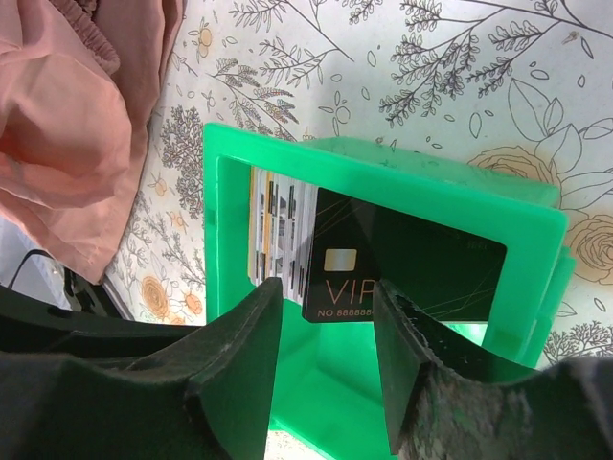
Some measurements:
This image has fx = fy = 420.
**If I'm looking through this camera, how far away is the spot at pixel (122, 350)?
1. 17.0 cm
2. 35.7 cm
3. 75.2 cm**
1. 17.0 cm

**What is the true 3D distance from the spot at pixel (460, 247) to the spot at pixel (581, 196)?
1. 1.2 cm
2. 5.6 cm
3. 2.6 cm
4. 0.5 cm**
2. 5.6 cm

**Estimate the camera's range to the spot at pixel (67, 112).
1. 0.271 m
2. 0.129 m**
1. 0.271 m

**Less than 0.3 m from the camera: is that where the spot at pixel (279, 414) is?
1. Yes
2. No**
1. Yes

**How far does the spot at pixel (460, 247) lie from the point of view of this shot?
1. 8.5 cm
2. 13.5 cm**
2. 13.5 cm

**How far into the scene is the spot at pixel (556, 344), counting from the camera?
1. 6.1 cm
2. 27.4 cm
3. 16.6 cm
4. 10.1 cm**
3. 16.6 cm

